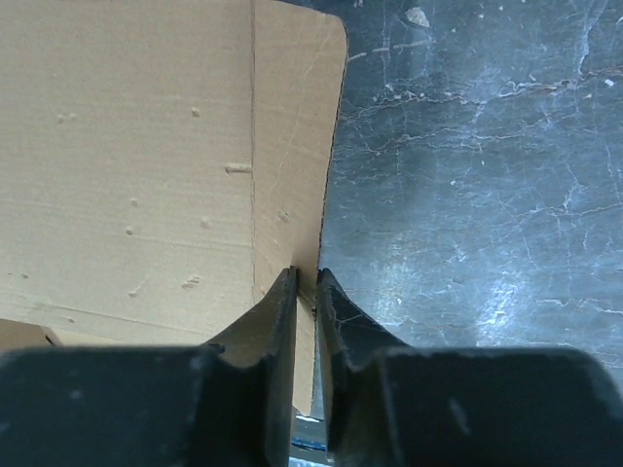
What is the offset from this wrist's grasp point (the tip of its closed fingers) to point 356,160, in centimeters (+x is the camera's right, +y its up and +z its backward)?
(2.4, 5.3, -3.2)

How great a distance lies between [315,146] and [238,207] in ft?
0.174

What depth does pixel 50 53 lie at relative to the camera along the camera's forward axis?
162 millimetres

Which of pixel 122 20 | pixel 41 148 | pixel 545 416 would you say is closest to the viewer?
pixel 545 416

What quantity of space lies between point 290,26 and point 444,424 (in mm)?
142

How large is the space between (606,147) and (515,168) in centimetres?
3.4

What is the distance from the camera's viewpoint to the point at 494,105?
153 millimetres

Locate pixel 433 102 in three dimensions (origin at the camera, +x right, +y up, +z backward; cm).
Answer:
(5.1, 5.5, -15.7)

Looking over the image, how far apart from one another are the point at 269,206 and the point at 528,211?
0.405 feet

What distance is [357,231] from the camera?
0.211 meters

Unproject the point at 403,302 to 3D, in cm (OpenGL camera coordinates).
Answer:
(5.9, -4.3, -24.1)

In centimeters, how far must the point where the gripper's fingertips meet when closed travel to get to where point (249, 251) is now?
4.8

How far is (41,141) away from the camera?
182 millimetres

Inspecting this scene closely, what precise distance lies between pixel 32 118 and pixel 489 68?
20.2cm

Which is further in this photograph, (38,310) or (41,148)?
(38,310)

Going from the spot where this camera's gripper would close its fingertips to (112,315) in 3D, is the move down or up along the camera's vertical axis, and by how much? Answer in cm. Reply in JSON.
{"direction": "down", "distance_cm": 3.1}

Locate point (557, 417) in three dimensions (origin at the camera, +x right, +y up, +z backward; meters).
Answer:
(0.020, -0.015, -0.031)

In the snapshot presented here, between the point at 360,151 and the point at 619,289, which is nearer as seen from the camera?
the point at 360,151

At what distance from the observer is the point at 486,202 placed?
18.3cm

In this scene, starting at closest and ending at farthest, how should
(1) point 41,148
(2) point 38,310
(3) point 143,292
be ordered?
(1) point 41,148 < (3) point 143,292 < (2) point 38,310

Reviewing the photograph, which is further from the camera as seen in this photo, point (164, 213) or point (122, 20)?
point (164, 213)

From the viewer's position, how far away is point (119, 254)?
0.202 metres

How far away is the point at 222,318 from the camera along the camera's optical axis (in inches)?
8.28

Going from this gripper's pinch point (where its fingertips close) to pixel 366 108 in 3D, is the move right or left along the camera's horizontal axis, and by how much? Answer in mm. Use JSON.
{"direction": "right", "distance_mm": 26}

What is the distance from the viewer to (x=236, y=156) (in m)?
0.167

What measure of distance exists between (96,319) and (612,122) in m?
0.275

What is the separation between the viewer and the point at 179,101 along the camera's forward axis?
0.530ft
